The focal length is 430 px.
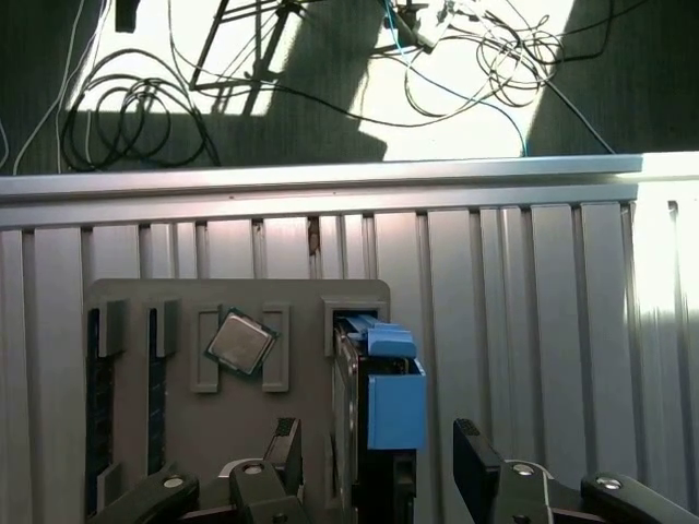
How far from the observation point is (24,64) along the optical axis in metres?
1.132

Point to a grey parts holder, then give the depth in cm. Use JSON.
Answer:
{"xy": [142, 300], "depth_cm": 29.4}

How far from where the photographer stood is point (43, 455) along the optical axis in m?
0.296

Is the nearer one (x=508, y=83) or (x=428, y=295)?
(x=428, y=295)

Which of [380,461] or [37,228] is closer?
[380,461]

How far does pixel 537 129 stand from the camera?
3.942 feet

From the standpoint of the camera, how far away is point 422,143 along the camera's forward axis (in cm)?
118.3

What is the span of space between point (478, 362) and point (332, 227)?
14.7 centimetres

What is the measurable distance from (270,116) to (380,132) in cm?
30.1

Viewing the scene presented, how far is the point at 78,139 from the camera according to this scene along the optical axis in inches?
44.73

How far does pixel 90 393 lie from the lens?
0.886ft

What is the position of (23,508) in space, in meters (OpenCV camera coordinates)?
(-0.224, 0.165, 0.294)

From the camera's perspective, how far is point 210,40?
45.38 inches

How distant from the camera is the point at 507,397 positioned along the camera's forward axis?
32.0 centimetres

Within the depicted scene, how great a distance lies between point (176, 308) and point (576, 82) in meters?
1.308

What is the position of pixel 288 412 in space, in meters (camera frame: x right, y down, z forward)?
(-0.042, 0.100, 0.300)

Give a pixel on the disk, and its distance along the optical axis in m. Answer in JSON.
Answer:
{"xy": [366, 437], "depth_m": 0.155}

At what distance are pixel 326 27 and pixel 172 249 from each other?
3.551ft

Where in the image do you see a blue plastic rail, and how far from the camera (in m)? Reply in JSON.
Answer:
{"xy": [395, 406], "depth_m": 0.153}

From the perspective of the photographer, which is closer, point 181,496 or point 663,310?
point 181,496

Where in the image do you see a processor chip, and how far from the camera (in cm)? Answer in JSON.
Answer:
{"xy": [233, 342], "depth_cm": 28.7}
